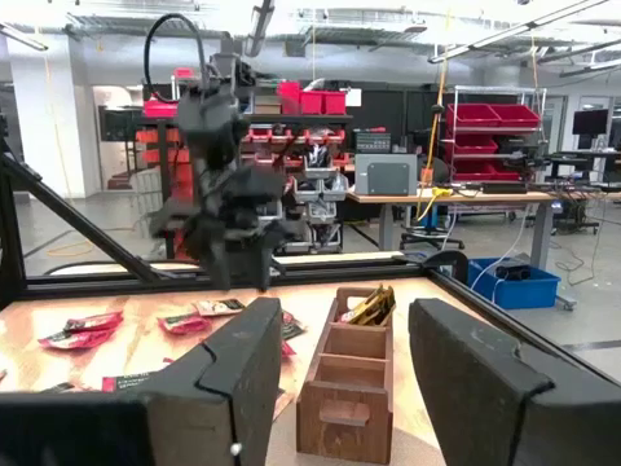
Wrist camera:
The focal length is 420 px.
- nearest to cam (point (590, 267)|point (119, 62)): point (590, 267)
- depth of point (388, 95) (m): 4.97
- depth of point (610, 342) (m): 2.42
